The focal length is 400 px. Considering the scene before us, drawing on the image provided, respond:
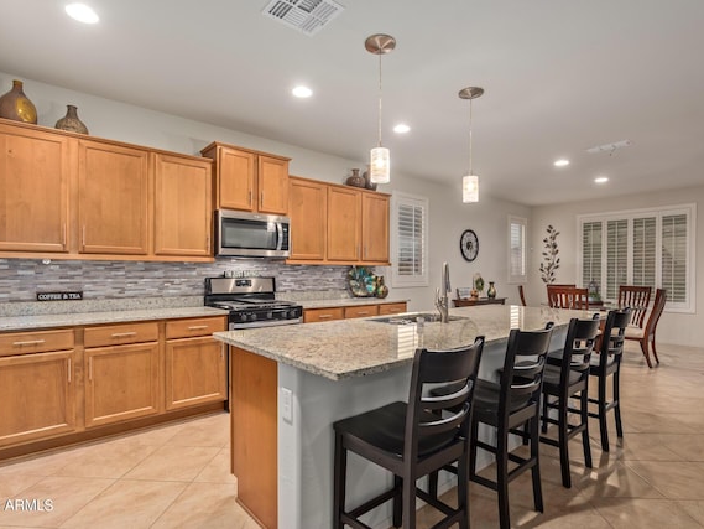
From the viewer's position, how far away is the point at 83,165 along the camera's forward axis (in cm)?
304

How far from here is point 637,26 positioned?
2.21 metres

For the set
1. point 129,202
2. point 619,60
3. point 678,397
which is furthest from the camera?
point 678,397

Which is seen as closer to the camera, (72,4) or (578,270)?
(72,4)

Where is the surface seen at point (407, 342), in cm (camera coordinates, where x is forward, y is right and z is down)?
(196, 27, 38)

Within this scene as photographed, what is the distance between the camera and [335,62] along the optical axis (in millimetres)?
2687

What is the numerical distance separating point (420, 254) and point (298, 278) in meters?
2.15

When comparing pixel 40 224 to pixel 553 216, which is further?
pixel 553 216

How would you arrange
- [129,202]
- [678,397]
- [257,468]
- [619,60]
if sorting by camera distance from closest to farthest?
[257,468], [619,60], [129,202], [678,397]

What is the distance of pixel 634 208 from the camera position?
6.94 metres

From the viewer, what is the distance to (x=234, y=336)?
1.99 m

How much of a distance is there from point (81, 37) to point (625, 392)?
540 cm

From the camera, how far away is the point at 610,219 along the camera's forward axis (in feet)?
23.8

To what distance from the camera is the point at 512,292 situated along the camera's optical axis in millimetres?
7986

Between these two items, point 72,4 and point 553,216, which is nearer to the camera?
point 72,4

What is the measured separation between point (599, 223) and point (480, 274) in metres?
2.50

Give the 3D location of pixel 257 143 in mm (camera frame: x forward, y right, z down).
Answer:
(4278, -987, -1278)

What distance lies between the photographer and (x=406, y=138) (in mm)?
4158

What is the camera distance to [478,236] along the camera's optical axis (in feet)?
23.3

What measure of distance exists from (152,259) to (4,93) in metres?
1.52

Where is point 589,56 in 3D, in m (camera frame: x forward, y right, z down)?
(2.52, 1.51, -1.32)

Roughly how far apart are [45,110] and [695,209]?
843 centimetres

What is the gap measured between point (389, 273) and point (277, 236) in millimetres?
2047
